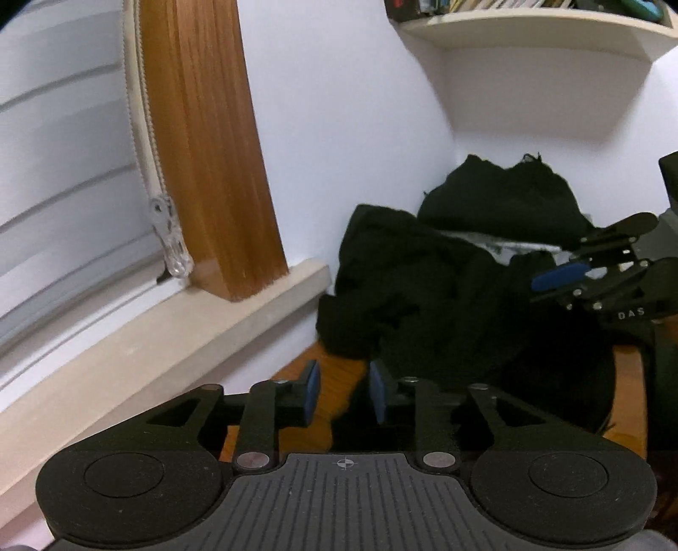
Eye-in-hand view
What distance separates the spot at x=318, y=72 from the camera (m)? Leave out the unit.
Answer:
0.332
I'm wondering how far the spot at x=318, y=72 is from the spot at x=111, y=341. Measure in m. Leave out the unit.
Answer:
0.406
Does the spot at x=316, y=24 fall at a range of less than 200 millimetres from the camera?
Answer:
no
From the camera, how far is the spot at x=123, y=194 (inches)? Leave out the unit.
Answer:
10.0
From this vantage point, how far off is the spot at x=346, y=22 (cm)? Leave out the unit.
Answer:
33.7
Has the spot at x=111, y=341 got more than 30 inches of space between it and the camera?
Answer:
no
